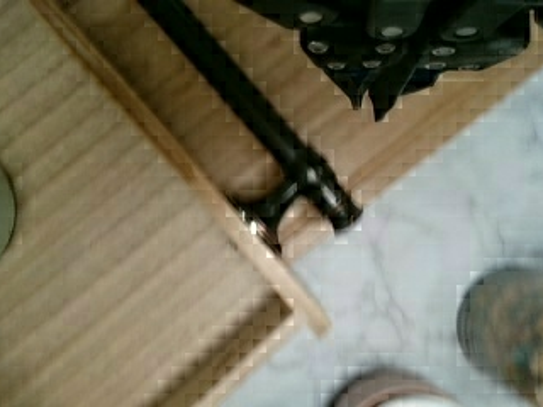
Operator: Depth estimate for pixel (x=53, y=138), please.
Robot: about 15.6 inches
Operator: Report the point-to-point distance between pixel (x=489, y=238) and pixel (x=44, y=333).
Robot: about 14.0 inches
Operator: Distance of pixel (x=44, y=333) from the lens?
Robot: about 15.7 inches
